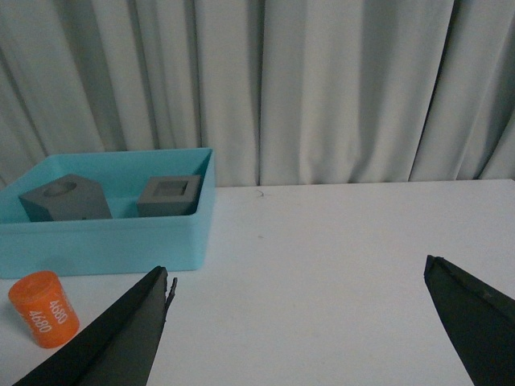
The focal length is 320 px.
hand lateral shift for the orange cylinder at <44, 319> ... Left: 245 mm.
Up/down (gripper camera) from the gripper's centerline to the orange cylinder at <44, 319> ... Down.
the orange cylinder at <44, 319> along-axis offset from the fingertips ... 160 mm.
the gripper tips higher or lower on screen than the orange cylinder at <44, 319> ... Higher.
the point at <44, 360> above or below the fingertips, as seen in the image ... Below.
